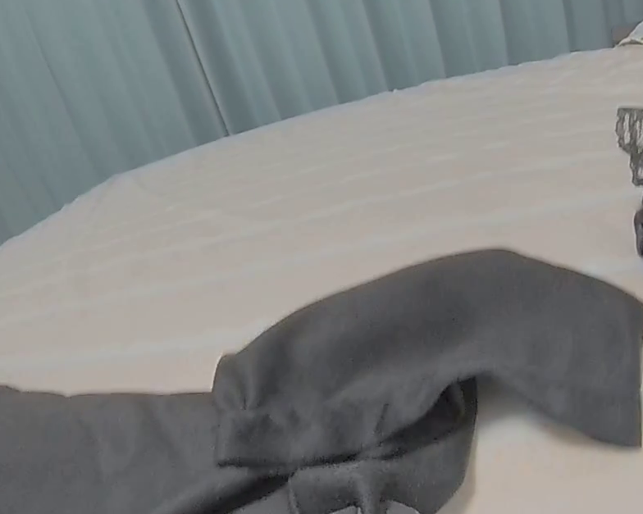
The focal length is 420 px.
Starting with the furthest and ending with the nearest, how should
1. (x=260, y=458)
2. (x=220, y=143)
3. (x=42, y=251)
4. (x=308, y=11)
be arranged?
(x=308, y=11), (x=220, y=143), (x=42, y=251), (x=260, y=458)

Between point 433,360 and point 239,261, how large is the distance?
201 millimetres

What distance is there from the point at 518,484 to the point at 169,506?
10.3 cm

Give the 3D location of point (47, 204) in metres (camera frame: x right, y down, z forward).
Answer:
(-1.331, -0.269, 1.878)

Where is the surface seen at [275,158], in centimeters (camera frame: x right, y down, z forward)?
(-6.8, -14.3, 61.6)

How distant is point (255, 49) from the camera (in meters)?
1.361

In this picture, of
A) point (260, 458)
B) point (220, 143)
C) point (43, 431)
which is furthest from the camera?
point (220, 143)

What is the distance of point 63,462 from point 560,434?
18.5cm

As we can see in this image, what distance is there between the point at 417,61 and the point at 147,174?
0.872 meters

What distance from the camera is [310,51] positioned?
1326mm

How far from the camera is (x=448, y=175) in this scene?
1.063 ft

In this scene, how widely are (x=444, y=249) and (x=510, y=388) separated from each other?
110 mm

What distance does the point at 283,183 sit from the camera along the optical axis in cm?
46.1

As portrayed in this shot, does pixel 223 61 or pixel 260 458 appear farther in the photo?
pixel 223 61

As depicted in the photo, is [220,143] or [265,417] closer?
[265,417]

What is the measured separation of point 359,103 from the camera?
0.926m

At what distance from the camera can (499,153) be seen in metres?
0.339

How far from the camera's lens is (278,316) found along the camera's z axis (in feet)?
0.702

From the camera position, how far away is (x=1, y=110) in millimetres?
1677

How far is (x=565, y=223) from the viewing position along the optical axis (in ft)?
0.671

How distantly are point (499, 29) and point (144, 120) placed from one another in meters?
1.292

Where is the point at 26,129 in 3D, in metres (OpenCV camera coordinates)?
(-1.341, -0.594, 1.699)
